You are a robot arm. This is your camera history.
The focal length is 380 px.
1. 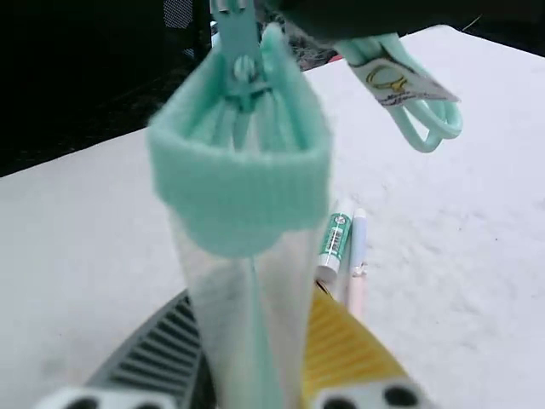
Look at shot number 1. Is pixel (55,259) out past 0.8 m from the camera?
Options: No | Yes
No
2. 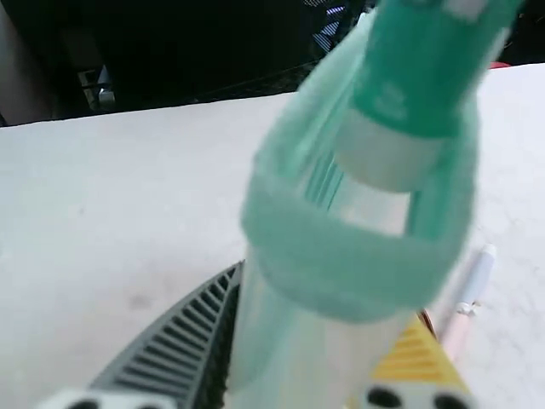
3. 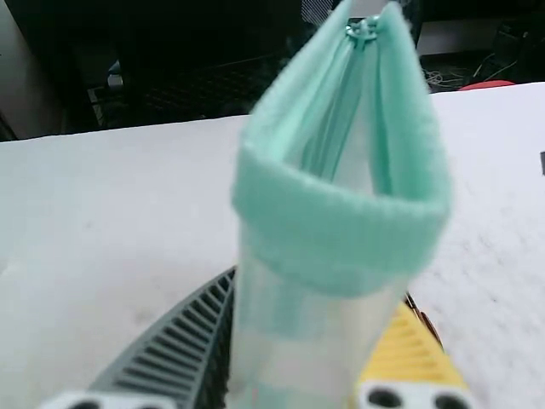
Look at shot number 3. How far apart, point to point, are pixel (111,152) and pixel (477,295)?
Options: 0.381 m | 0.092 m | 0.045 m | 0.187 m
0.381 m
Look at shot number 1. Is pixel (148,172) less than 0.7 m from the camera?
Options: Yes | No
Yes
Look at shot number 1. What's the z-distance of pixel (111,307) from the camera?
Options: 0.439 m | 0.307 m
0.307 m
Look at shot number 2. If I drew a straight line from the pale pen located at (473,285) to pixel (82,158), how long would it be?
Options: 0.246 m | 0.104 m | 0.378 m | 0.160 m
0.378 m
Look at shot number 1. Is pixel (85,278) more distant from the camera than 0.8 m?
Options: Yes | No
No
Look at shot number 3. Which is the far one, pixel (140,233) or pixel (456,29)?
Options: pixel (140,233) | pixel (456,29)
pixel (456,29)
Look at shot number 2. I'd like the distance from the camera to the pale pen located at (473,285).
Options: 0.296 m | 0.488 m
0.296 m
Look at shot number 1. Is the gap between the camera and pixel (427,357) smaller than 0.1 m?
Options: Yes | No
No
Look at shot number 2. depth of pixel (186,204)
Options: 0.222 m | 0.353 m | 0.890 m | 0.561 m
0.353 m
